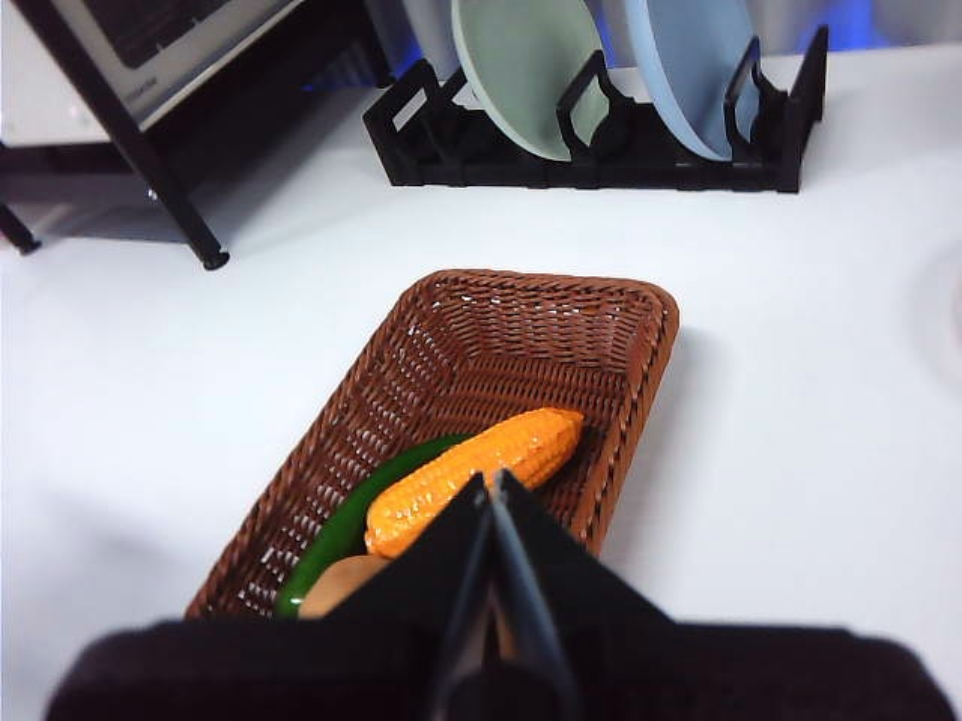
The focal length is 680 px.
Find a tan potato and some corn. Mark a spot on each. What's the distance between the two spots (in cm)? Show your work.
Tan potato: pixel (325, 594), depth ≈ 33.0 cm
Corn: pixel (529, 443), depth ≈ 37.2 cm
Offset across the image ≈ 12.2 cm
Depth offset = 37.2 - 33.0 = 4.2 cm
Straight-line distance = √(offset across the image² + depth offset²) = √(12.2² + 4.2²) = 12.9 cm
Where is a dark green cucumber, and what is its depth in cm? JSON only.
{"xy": [338, 539], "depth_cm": 37.1}
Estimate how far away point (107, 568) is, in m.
0.462
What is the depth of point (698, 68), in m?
0.553
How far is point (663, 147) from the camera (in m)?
0.606
